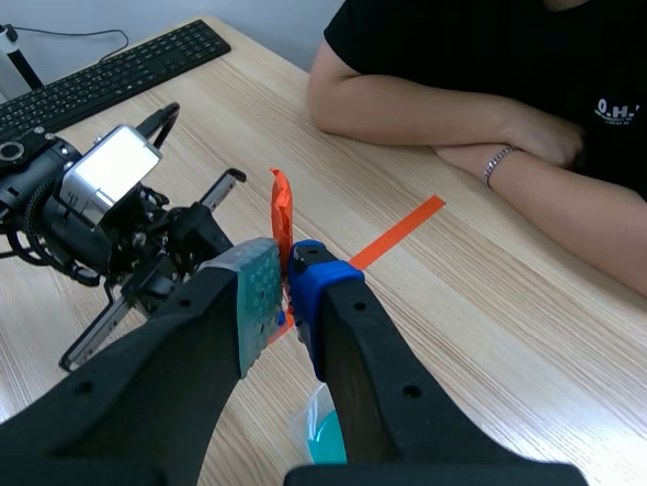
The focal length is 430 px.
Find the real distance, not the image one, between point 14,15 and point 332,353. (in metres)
1.108 m
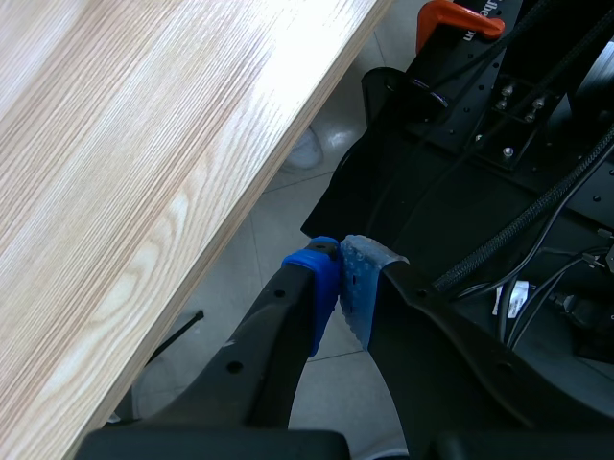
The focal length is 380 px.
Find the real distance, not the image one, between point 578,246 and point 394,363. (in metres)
0.345 m
